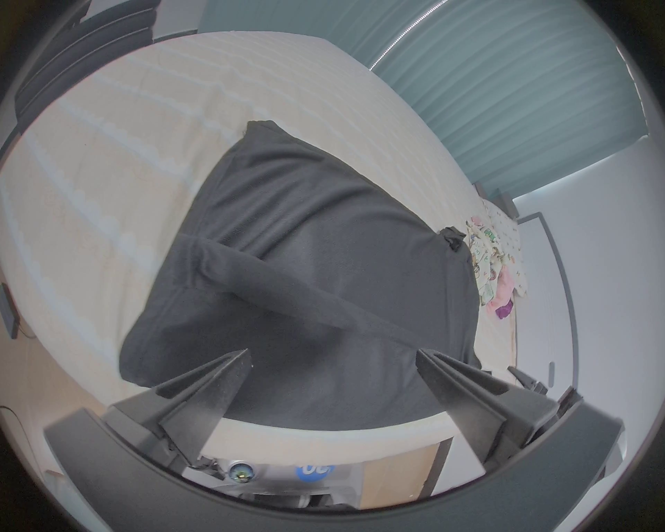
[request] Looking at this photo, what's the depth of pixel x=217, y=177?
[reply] 14.1 cm.
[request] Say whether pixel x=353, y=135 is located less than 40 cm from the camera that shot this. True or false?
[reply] True.
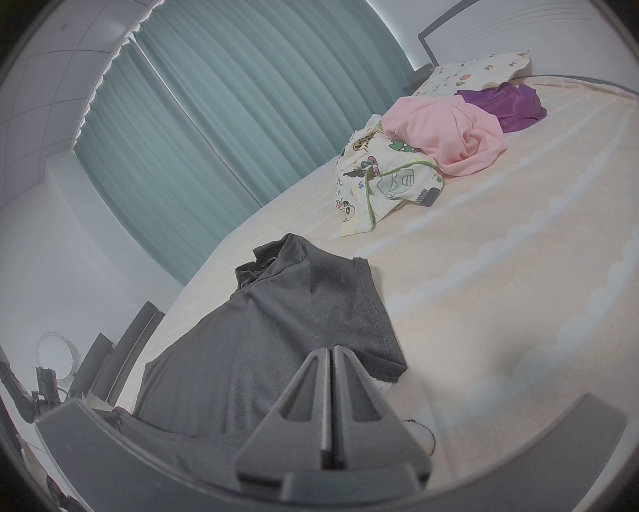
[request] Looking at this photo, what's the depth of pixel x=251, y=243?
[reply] 56.2 cm.
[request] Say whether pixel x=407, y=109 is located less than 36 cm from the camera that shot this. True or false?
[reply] True.
